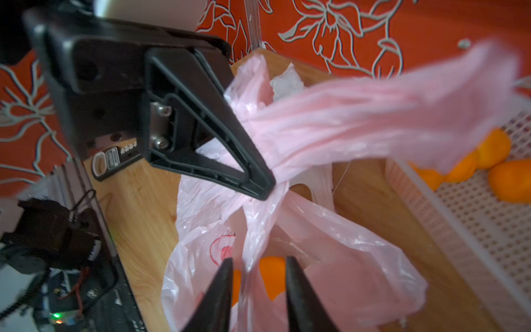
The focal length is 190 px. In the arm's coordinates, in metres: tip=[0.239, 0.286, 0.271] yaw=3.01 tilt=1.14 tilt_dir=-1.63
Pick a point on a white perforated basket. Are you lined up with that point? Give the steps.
White perforated basket: pixel (478, 228)
Where the gripper would land if lowered straight down: (283, 302)
Gap right in the picture ≈ 0.328 m
Gap up in the picture ≈ 0.094 m
Picture right, in the arm's axes = (cos(yaw), sin(yaw)) = (cos(3.01), sin(3.01)) = (-0.991, 0.131)
Picture up, in the arm's axes = (-sin(yaw), cos(yaw)) = (-0.131, -0.991)
Move = gap right * picture right + gap up * picture up = 0.328 * (-0.991, 0.131) + 0.094 * (-0.131, -0.991) = (-0.337, -0.050) m
Goal = tip + move = (0.239, 0.286) + (-0.337, -0.050) = (-0.098, 0.236) m
Length of the move = sqrt((-0.337)^2 + (-0.050)^2) = 0.341 m
Lined up (within 0.02 m)? 0.341 >= 0.02, so no
